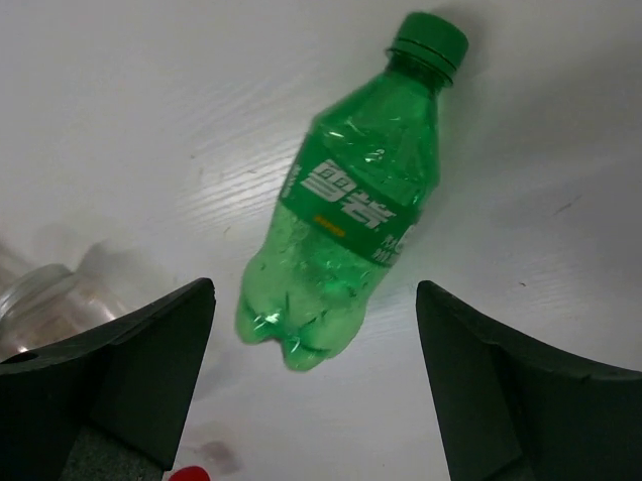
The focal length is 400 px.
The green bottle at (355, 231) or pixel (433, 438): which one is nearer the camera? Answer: the green bottle at (355, 231)
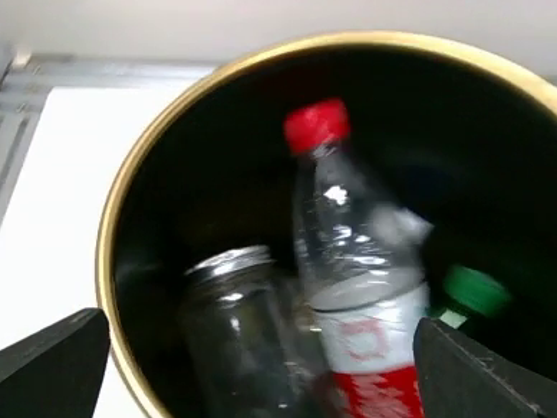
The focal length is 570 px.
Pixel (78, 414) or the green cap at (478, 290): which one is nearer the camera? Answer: pixel (78, 414)
